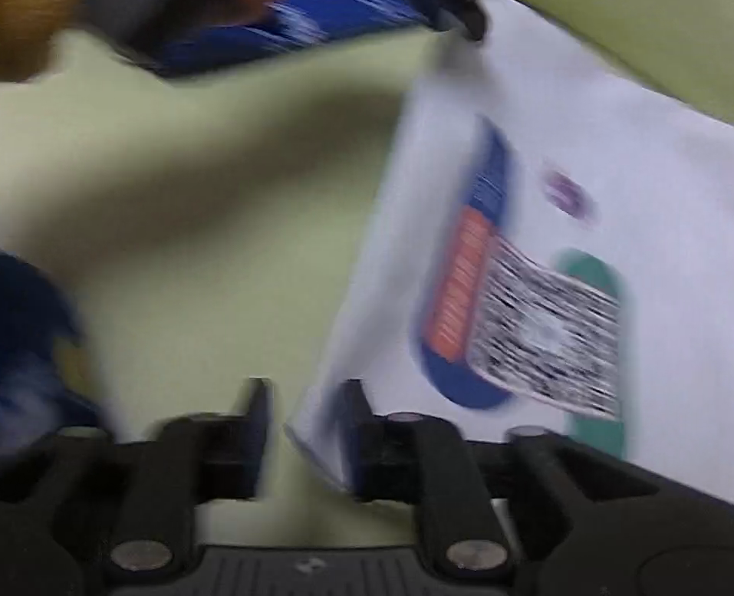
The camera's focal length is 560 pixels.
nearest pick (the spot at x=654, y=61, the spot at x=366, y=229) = spot at x=366, y=229
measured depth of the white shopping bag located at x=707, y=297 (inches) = 11
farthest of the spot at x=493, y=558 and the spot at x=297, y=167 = spot at x=297, y=167
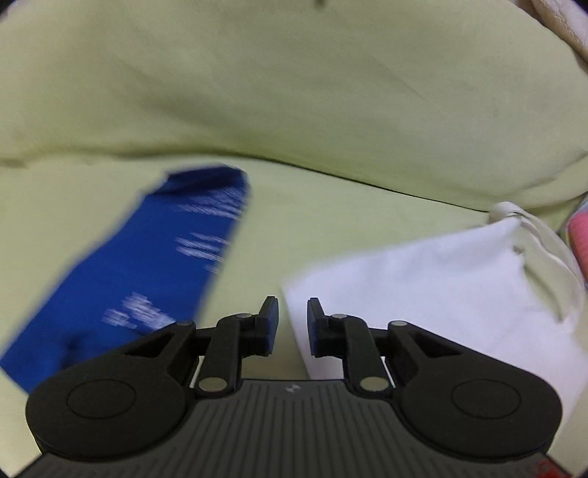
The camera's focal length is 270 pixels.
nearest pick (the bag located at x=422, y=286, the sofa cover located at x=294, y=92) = bag
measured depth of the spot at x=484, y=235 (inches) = 13
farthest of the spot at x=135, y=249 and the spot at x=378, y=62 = spot at x=378, y=62
